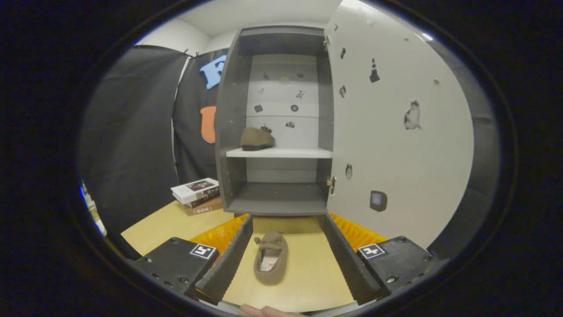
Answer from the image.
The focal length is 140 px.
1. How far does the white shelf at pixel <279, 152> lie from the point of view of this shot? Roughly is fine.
That's 18 inches.
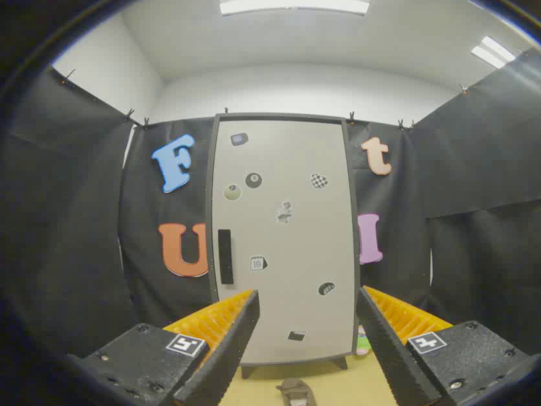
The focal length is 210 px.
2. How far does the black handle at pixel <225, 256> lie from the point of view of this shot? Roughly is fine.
That's 19 inches.
